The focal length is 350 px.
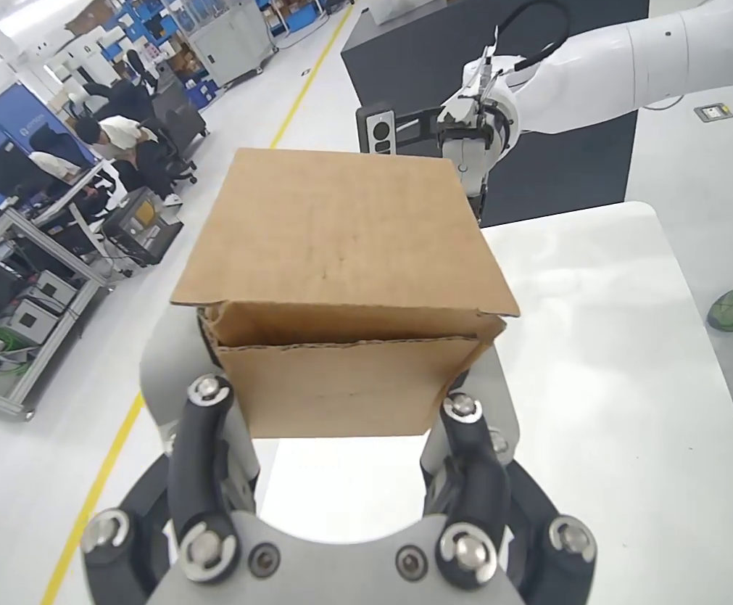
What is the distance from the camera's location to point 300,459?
1.751 feet

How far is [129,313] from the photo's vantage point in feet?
7.936

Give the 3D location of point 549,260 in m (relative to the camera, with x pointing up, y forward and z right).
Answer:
(0.067, 0.583, 0.295)

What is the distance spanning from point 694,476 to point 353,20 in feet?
20.690

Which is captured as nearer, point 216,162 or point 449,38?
point 449,38

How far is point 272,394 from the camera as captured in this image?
0.104m

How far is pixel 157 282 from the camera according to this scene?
8.283 feet

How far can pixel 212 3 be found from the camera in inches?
189.63

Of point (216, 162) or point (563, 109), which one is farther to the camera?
point (216, 162)

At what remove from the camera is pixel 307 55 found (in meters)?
4.868

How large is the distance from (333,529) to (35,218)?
3226mm

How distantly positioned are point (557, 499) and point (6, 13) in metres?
8.393

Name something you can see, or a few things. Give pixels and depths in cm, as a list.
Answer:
- carton (342, 244): 9.5 cm

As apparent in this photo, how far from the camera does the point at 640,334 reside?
46.4 cm

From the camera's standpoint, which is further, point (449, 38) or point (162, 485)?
point (449, 38)

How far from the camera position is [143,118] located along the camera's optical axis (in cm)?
354.7

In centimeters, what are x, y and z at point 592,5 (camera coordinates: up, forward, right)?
(69.1, 80.8, 52.7)

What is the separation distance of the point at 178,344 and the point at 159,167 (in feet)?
13.698
